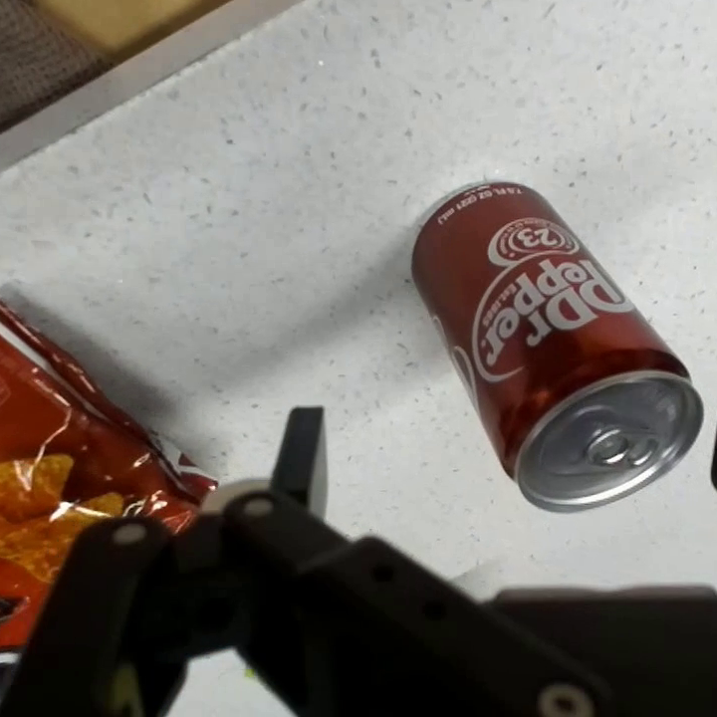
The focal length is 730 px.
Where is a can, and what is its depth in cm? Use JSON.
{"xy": [574, 376], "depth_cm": 18.2}
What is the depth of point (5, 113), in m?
0.33
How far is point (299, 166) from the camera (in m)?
0.23
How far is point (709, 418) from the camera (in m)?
0.38
